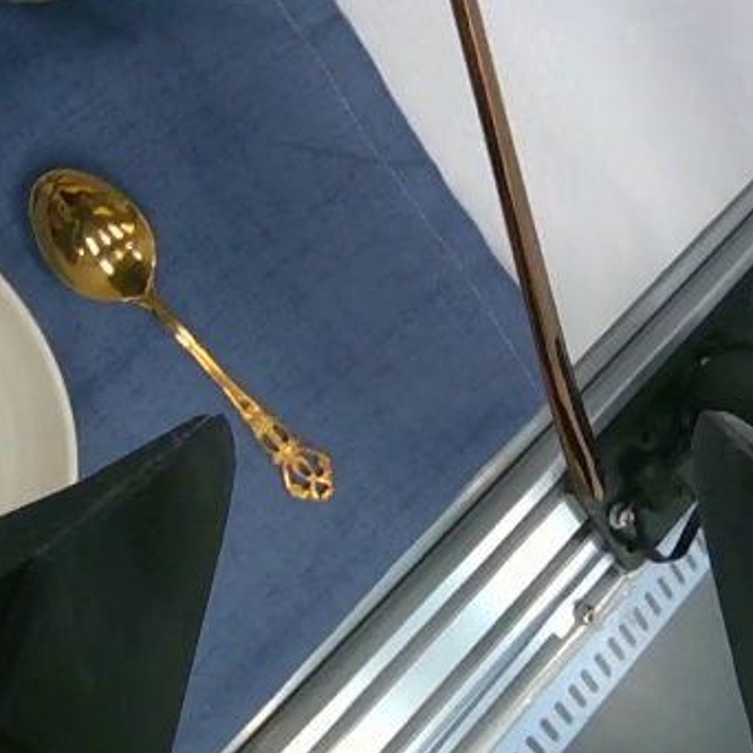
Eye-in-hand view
Input: Swiping the gold metal spoon near (93, 232) away from the gripper: left or right, from the camera's view?
Output: Left.
Input: From the camera's view, which side of the gripper, right or left, is opposite the side the gold metal spoon near (93, 232) is on?
Output: Right.
